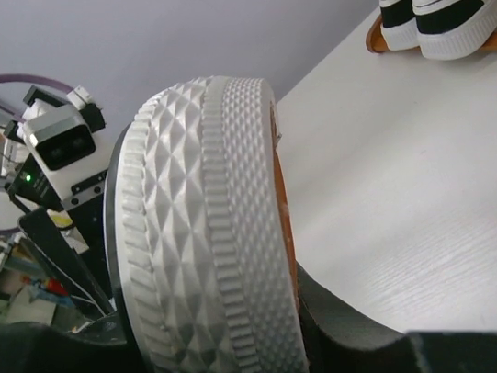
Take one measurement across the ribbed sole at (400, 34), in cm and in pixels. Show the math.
Physical size ≈ 3.2 cm
Edge pixels: (398, 26), (405, 49)
Apparent size = √((405 - 398)² + (49 - 26)²) = 24 px
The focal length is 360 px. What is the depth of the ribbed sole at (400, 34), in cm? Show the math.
Depth = focal length × physical size / apparent size = 360 × 3.2 / 24 = 48.0 cm
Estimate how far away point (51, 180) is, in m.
0.289
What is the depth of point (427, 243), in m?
0.391
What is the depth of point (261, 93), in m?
0.078
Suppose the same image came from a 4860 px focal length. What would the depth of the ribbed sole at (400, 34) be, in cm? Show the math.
Depth = focal length × physical size / apparent size = 4860 × 3.2 / 24 = 648.0 cm
